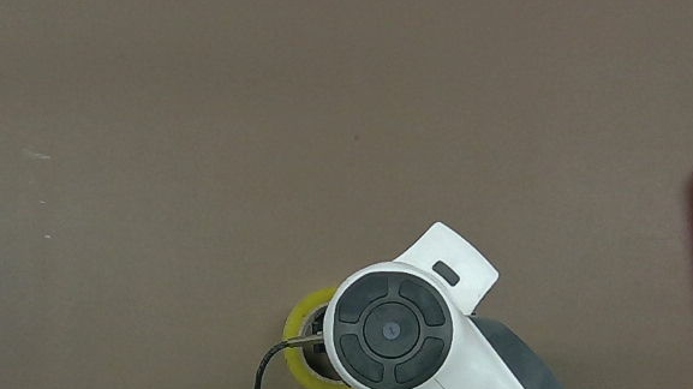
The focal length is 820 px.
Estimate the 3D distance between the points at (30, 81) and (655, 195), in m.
0.678
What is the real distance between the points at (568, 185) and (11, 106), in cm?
60.1
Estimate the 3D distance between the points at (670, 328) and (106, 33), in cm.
67.5
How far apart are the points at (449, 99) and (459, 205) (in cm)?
11.7
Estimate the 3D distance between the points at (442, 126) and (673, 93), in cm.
25.0
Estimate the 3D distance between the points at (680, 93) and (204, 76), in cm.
51.1
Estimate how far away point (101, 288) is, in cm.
86.0
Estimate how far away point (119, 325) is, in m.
0.855
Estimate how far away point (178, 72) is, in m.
0.885
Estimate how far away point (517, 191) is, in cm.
87.4
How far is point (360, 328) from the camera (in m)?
0.465
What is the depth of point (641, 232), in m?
0.870
